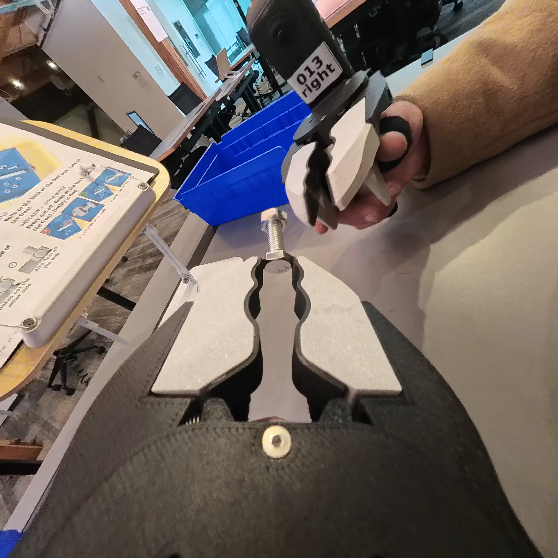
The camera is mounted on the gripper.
> For the surface at (463, 12) and the surface at (337, 384), whose distance to the camera is larger?
surface at (463, 12)
> Depth-wise, which is further back, the surface at (466, 212) or the surface at (16, 57)?
surface at (16, 57)
> What's the spatial distance between the surface at (492, 91) and the surface at (42, 15)? Answer in m.
7.84
> Please determine whether the surface at (492, 91) is closer to the camera than the surface at (42, 15). Yes or no?
yes
> Judge whether the surface at (135, 119) lies more than 1.5 metres away from the camera. Yes or no?
yes
